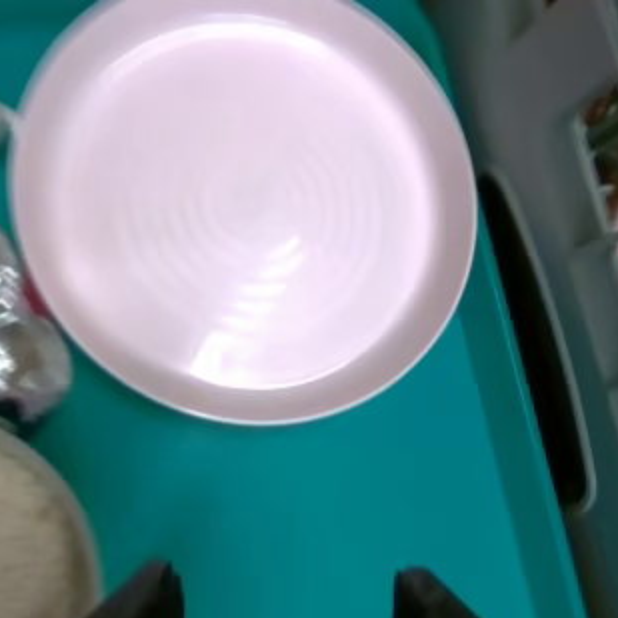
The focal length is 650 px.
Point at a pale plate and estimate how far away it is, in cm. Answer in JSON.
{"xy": [243, 201], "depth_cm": 27.1}
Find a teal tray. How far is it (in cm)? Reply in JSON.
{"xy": [289, 513], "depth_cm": 26.4}
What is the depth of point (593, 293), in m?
0.246
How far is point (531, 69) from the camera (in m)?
0.245
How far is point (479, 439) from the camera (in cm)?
28.6
